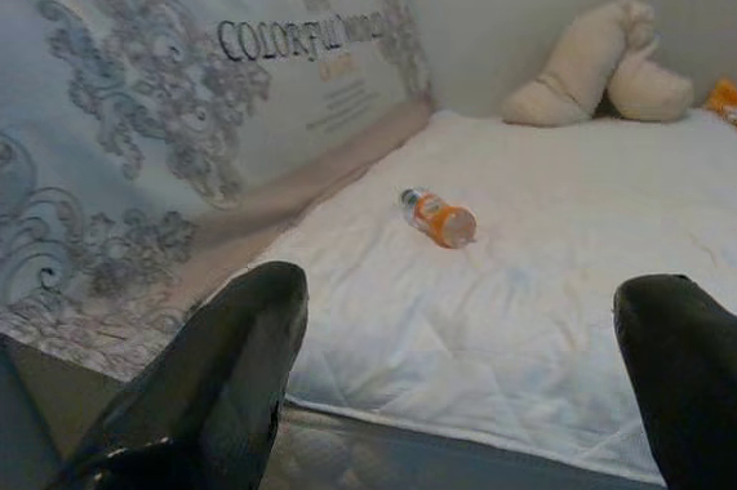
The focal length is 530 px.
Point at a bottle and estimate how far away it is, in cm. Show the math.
Position in the image: (448, 225)
Edges: (428, 234), (444, 202)
Span in the image = √((444 − 428)² + (234 − 202)²) = 36 px
Real span ≈ 5.2 cm
Distance from the camera = focal length × real span / span in the image = 530 × 5.2 / 36 = 76.6 cm
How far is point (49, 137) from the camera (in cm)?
53.1
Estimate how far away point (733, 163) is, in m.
0.990
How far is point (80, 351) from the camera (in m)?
0.483
